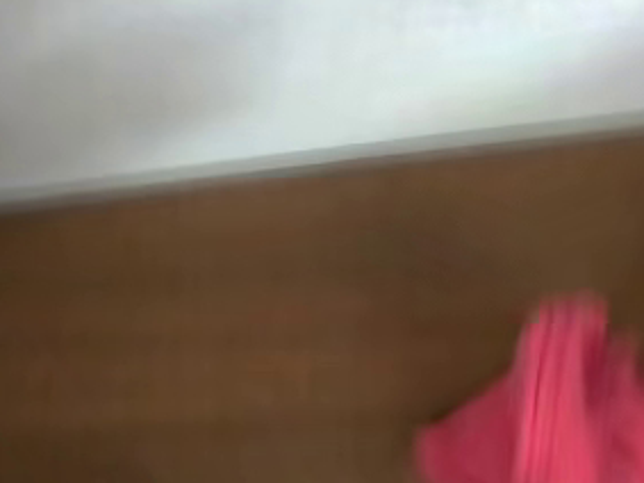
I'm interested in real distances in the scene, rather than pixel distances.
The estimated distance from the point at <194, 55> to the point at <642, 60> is 219 mm.
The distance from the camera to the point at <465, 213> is 425 mm.
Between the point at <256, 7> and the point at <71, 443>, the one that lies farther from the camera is the point at <71, 443>.
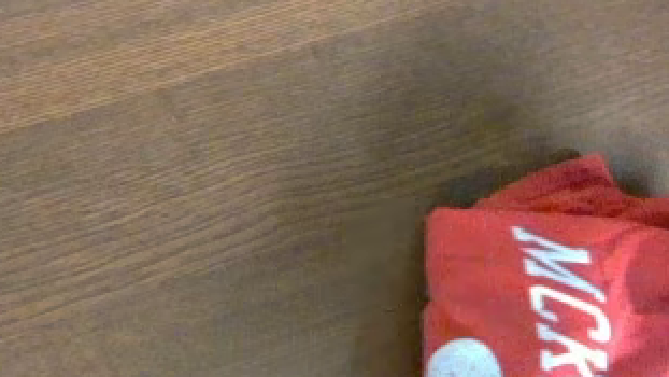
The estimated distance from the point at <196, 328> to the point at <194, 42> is 162 mm.
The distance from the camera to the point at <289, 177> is 404 mm.
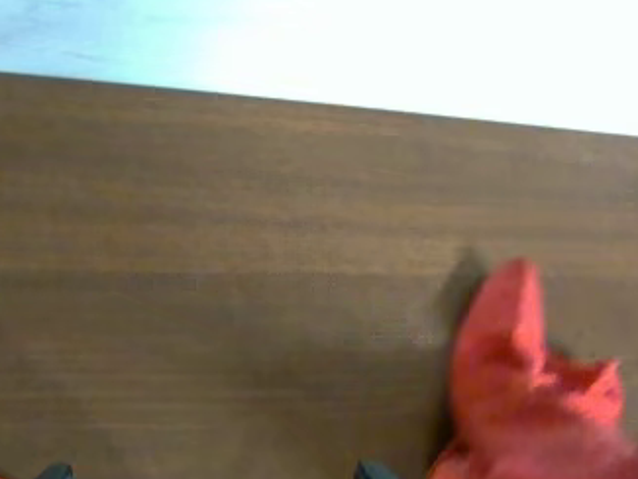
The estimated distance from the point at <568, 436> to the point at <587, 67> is 312 mm.
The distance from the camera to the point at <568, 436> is 382 mm.
